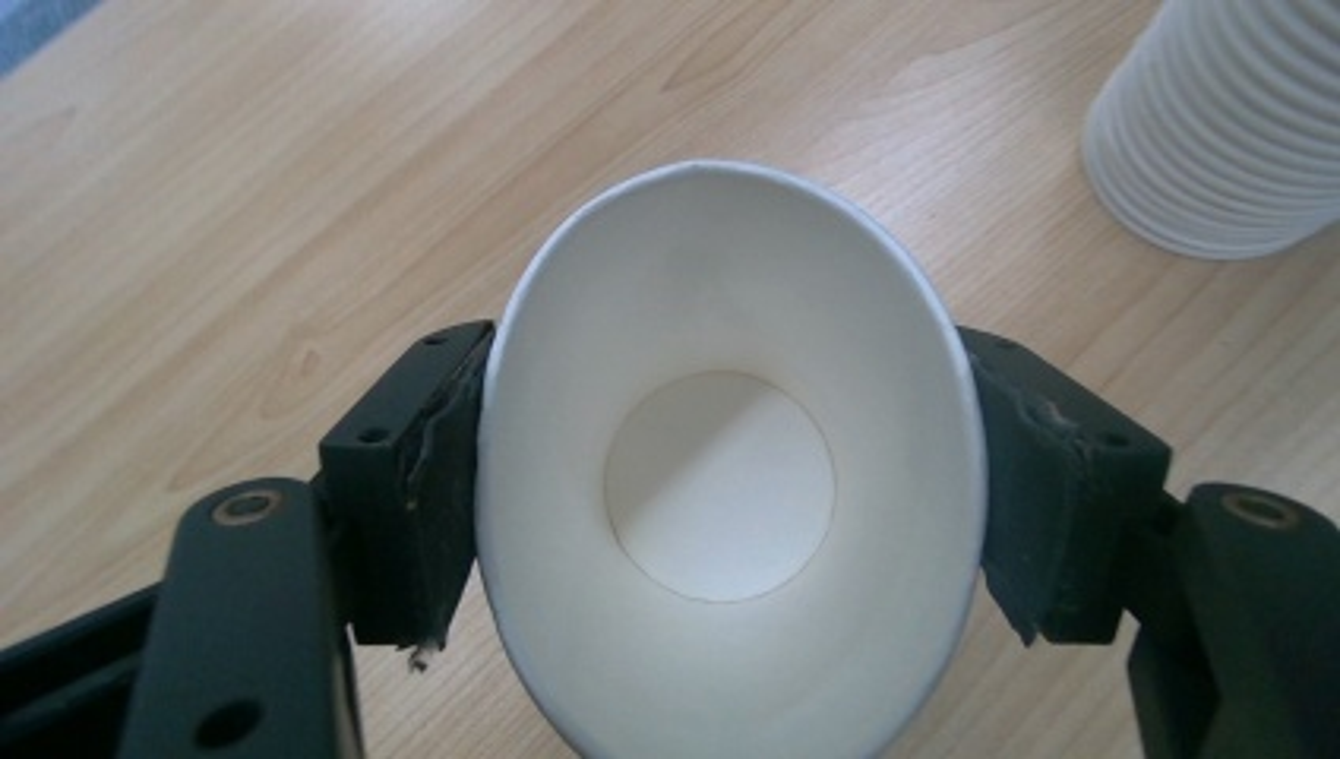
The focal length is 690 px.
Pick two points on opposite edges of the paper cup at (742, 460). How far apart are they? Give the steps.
True size ≈ 6.5 cm
Opposite edges: (481, 460), (981, 460)
Size in the image = 981 - 481 = 500 px
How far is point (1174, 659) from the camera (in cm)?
6.5
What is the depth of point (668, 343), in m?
0.129
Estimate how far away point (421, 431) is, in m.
0.077
